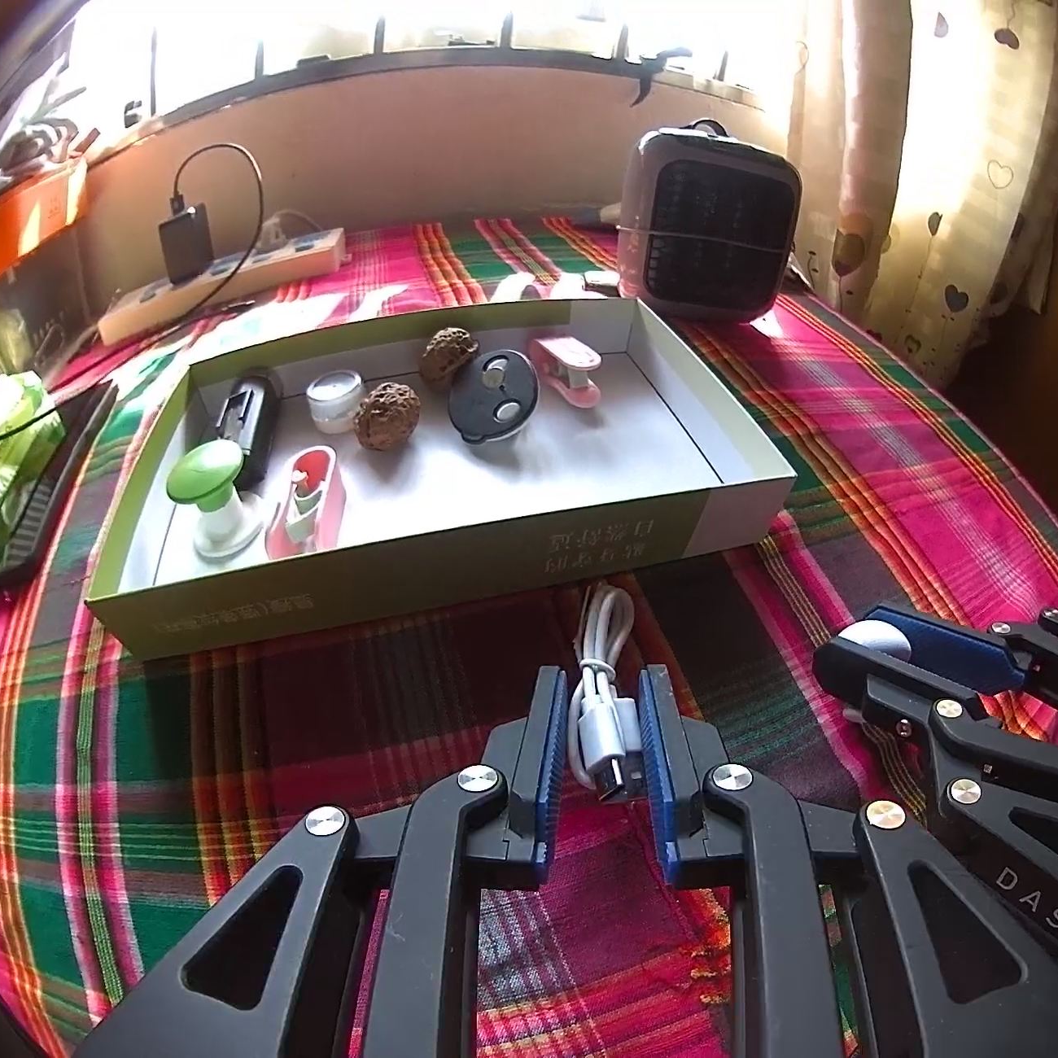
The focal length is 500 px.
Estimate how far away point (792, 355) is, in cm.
31.1
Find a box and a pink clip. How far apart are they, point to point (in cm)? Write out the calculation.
Box: pixel (666, 472), depth ~ 20.6 cm
Pink clip: pixel (562, 361), depth ~ 20.9 cm
Gap across the image ~ 6.7 cm
Depth gap = 20.9 - 20.6 = 0.3 cm
Straight-line distance = sqrt(gap across the image**2 + depth gap**2) = sqrt(6.7**2 + 0.3**2) = 6.7 cm
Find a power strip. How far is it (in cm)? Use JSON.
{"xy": [305, 255], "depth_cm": 30.5}
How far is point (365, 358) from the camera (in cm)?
21.4
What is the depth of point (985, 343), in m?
0.701
